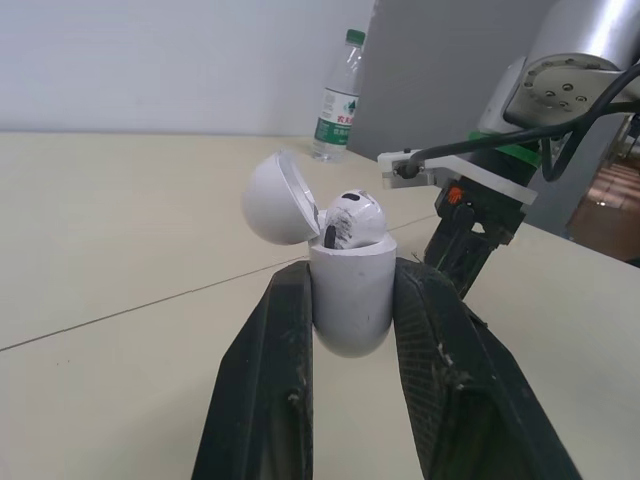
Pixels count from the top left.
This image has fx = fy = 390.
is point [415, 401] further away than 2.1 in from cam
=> yes
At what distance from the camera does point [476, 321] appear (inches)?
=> around 2.7 in
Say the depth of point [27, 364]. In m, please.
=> around 0.200 m
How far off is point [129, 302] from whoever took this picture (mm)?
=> around 259 mm
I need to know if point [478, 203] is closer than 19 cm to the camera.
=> no
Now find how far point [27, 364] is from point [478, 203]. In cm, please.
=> around 27.4 cm
